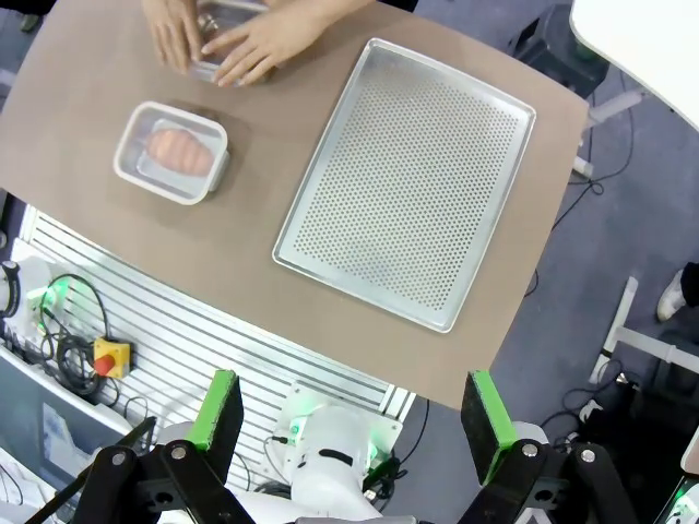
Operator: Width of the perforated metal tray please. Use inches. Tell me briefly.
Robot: The perforated metal tray: about 12.1 inches.
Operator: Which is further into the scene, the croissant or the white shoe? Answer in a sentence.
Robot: It would be the white shoe.
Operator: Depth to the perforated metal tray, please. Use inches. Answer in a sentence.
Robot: The camera is 24.0 inches from the perforated metal tray.
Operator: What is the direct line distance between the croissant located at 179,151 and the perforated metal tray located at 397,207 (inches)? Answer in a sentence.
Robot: The distance is about 14.2 inches.
